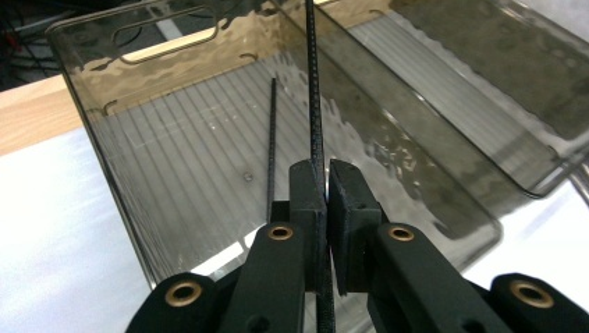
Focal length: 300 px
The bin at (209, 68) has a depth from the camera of 287 millimeters.
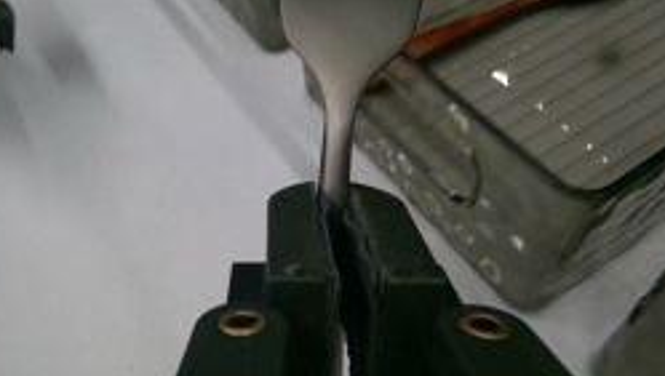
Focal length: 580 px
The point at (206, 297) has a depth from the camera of 226 millimeters.
